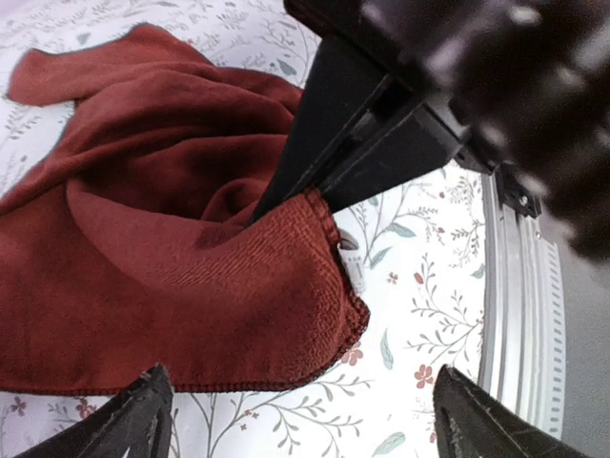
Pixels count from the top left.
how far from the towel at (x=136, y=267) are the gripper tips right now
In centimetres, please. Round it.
Approx. 9 centimeters
